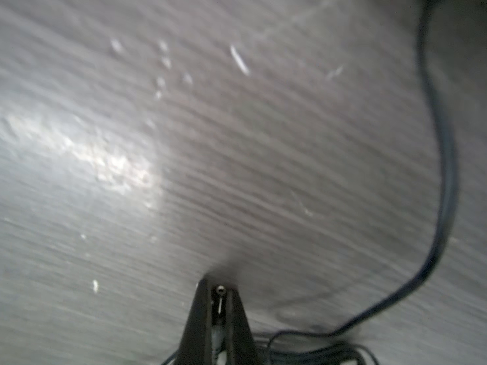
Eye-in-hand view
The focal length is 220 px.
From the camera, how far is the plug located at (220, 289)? It's 9.4cm away.
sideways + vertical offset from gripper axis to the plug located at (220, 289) Go 0.3cm to the left and 0.4cm up.
